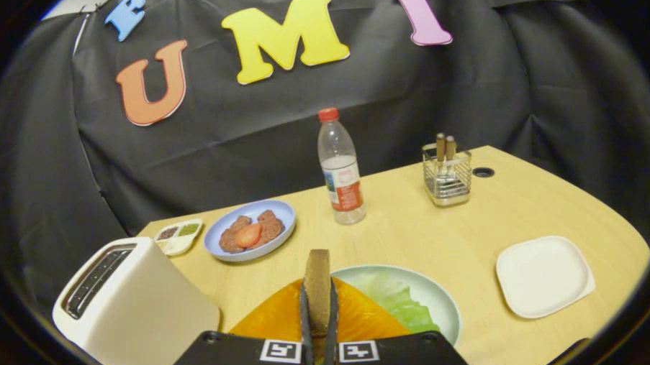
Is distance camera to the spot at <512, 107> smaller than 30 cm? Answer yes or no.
no
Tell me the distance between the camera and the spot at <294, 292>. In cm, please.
approximately 12.1 cm
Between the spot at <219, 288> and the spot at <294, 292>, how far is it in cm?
approximately 28.5 cm
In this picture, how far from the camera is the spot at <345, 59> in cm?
approximately 61.9 cm
